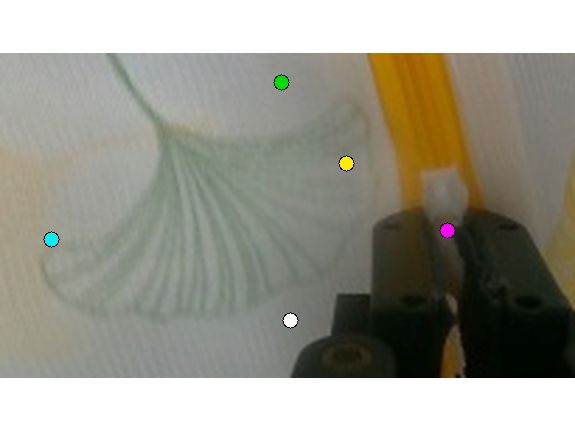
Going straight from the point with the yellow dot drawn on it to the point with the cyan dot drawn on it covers 0.06 m.
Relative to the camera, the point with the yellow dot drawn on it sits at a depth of 0.11 m.
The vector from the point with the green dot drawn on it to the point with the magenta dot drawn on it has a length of 0.05 m.
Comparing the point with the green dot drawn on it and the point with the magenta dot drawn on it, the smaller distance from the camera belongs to the point with the magenta dot drawn on it.
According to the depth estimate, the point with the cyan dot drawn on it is 0.13 m from the camera.
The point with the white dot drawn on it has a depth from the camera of 0.13 m.
